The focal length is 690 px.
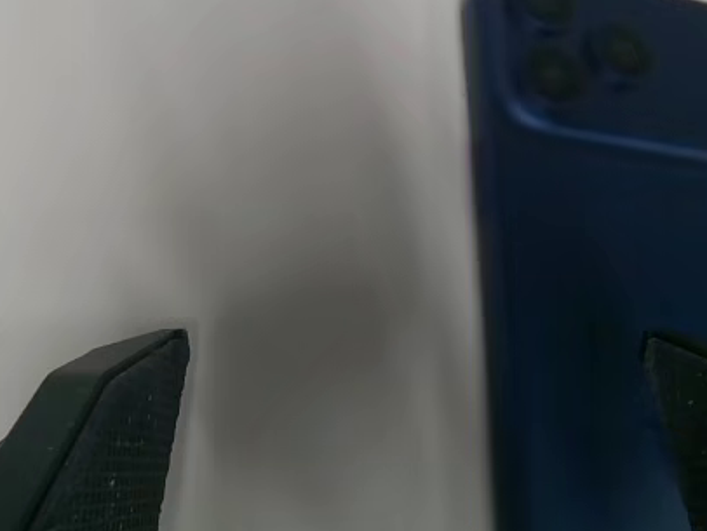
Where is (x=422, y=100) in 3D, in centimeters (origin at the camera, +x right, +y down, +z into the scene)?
(1.3, -3.2, 13.3)

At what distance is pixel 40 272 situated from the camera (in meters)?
0.10

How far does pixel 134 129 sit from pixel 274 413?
0.170 feet

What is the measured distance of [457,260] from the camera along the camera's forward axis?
0.404 feet

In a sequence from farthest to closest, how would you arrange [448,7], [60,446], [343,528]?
1. [448,7]
2. [343,528]
3. [60,446]

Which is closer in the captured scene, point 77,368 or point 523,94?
point 77,368

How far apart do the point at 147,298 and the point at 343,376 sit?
1.30 inches

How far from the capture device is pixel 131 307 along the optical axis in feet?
0.34

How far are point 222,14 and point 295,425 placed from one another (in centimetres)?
7.4

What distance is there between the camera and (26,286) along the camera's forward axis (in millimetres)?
102

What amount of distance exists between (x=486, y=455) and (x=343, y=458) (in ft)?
0.08

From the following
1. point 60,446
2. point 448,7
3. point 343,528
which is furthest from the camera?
point 448,7

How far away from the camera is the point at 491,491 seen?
11.0 centimetres

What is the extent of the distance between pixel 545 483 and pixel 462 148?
2.45 inches

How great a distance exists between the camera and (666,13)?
149 mm

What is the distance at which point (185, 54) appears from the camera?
121 millimetres

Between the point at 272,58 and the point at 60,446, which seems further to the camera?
the point at 272,58

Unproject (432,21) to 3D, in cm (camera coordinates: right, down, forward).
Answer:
(1.6, -4.9, 13.9)

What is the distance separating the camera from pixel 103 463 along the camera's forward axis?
7.0 cm

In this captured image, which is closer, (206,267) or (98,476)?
(98,476)

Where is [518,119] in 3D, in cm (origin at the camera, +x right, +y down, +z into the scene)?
(3.1, -2.7, 12.9)

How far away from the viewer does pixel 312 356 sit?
110mm
